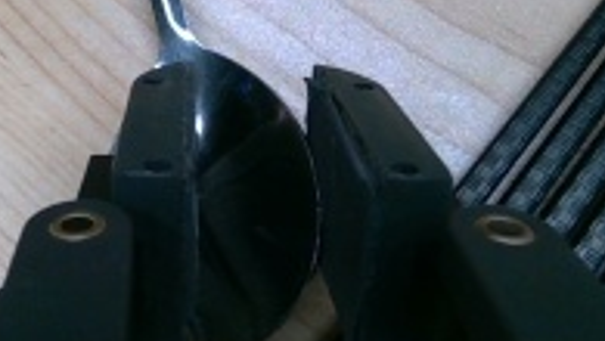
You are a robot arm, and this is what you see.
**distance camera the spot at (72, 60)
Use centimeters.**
12 cm

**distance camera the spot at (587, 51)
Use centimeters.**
12 cm

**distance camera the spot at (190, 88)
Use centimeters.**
9 cm

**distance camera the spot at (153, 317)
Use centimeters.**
7 cm

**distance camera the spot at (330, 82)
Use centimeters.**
10 cm

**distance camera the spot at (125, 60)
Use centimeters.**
12 cm

